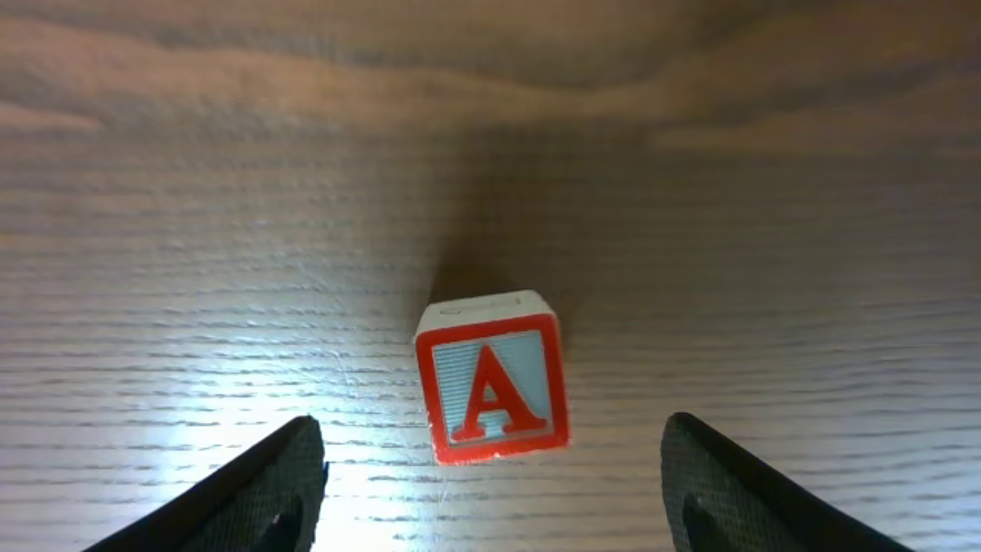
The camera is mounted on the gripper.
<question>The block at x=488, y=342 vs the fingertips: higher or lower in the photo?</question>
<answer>higher</answer>
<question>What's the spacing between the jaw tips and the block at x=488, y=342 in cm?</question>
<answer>2.2</answer>
